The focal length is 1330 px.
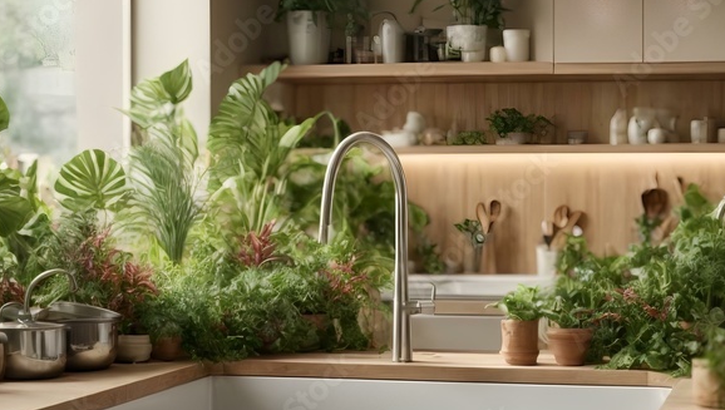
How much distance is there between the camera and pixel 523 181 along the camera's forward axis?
18.9ft

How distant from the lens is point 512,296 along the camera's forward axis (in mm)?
2746

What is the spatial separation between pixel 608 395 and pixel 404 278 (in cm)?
47

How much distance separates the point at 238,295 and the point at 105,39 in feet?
7.00

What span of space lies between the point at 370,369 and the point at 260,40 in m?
3.14

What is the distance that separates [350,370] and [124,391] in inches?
19.4

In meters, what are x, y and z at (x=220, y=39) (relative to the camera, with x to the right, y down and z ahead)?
(-0.54, -0.62, 5.01)

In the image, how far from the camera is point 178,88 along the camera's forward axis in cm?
453

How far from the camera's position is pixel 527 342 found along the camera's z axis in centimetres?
270

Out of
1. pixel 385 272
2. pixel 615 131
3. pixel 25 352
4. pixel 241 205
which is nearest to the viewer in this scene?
pixel 25 352

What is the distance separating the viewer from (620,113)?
5.57 meters

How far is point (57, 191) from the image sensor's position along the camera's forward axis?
12.9 feet

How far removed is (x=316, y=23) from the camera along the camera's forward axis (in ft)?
18.0

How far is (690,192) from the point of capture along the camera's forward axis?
5.53m

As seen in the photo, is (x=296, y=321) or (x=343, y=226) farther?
(x=343, y=226)

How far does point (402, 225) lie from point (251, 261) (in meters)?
0.60

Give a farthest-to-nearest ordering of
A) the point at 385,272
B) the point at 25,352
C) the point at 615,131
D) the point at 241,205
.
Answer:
the point at 615,131 > the point at 241,205 > the point at 385,272 > the point at 25,352

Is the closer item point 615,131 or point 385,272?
point 385,272

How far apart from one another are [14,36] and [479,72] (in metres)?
2.03

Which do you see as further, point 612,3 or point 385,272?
point 612,3

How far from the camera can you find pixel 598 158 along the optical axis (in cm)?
571

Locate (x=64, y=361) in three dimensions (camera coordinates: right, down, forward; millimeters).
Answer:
(-585, 308, 2604)

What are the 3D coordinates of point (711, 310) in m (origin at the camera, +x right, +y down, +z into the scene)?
(0.65, 0.20, 2.48)
